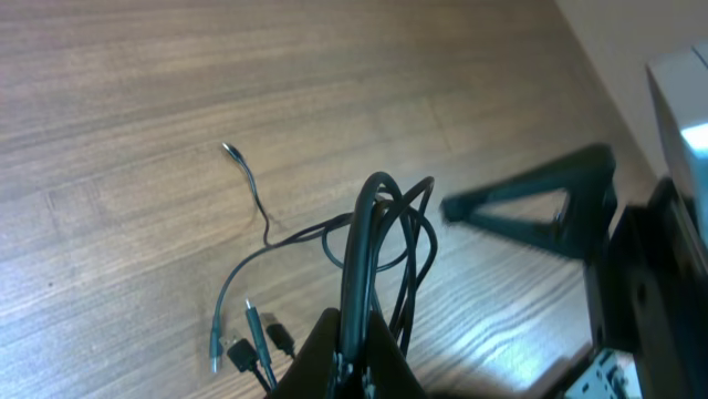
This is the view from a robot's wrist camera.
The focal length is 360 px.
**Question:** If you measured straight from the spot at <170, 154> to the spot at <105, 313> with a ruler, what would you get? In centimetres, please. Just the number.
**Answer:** 16.5

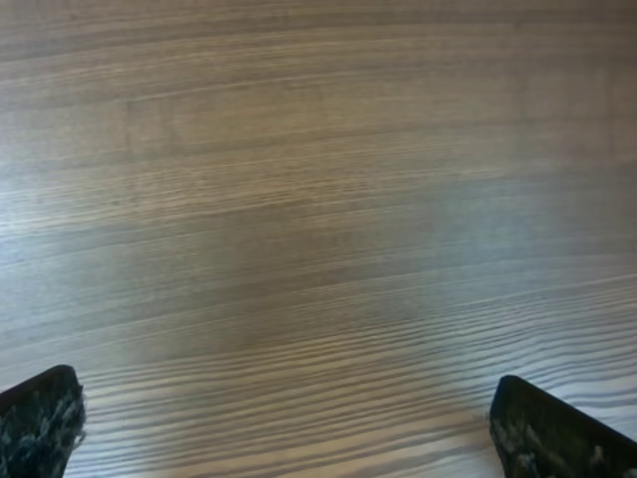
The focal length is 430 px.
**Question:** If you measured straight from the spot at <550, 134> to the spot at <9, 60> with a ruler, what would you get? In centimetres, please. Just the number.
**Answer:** 50.0

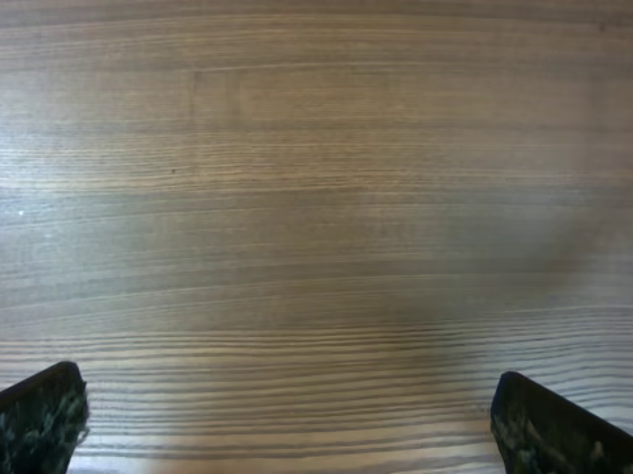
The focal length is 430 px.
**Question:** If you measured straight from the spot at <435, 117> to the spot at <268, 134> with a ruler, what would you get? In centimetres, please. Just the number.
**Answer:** 15.3

